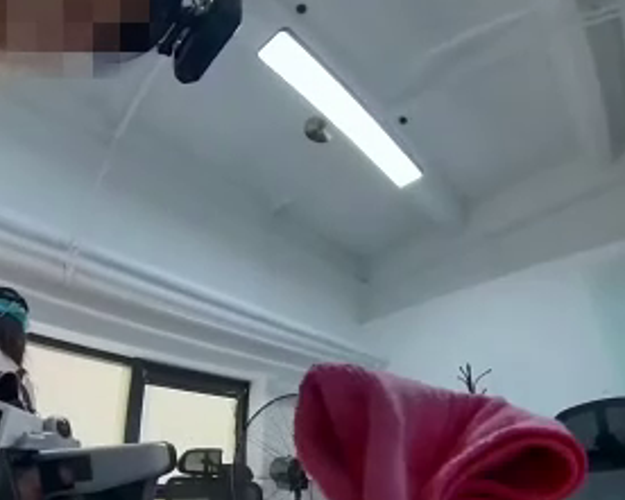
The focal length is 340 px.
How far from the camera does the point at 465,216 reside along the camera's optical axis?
10.324 ft

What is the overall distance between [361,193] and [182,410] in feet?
7.618

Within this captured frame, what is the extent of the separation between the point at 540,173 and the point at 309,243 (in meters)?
2.292

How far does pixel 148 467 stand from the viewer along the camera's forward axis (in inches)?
9.04

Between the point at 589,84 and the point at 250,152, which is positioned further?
the point at 250,152

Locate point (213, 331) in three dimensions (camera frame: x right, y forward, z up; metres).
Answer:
(-0.765, 2.636, -0.584)

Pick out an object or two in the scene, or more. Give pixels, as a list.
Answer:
- red cloth [426,437]

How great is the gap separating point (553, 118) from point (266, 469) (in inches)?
143.05

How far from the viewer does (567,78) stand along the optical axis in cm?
194.1

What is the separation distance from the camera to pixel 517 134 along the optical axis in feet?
8.206

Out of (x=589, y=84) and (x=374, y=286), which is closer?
(x=589, y=84)

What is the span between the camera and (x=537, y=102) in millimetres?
2250

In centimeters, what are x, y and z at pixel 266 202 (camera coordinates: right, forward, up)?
(-42.6, 335.4, 43.7)

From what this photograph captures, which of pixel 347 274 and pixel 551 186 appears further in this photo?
pixel 347 274

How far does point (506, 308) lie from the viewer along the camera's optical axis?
2.337 meters

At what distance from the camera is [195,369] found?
255.8 cm

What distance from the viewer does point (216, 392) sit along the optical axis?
259.1 centimetres

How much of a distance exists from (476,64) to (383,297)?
2.246 m
